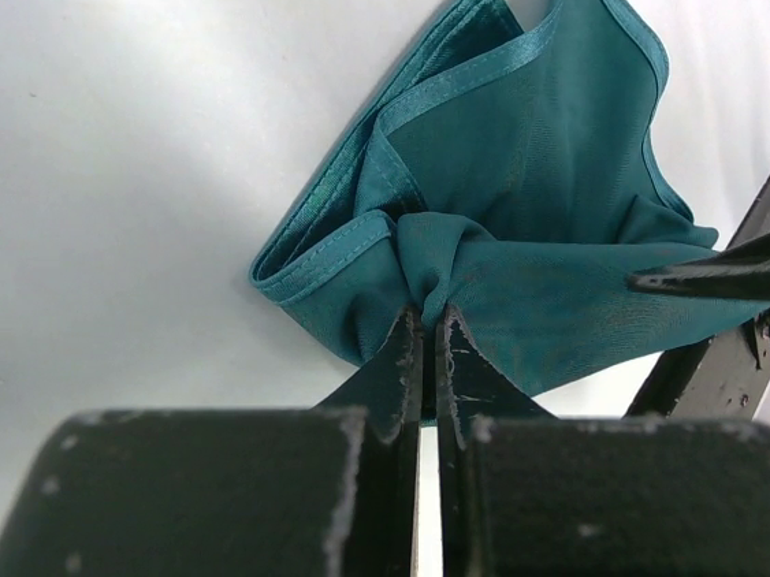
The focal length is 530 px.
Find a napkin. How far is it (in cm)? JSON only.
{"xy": [542, 182], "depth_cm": 20.3}
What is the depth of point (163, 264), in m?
0.12
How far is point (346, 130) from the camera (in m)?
0.15
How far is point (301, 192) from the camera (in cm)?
14.6
